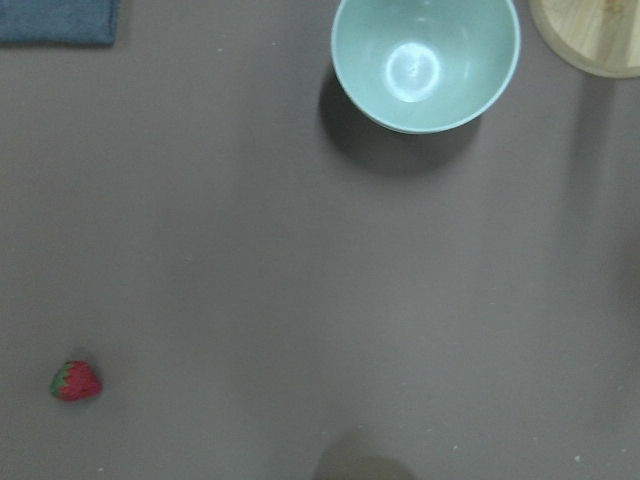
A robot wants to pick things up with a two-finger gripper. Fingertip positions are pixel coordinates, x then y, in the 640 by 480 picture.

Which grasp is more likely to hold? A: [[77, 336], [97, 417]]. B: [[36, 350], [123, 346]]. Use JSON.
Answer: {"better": "A", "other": "slips"}

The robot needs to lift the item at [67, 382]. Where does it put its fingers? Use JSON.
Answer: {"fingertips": [[69, 348], [94, 409]]}

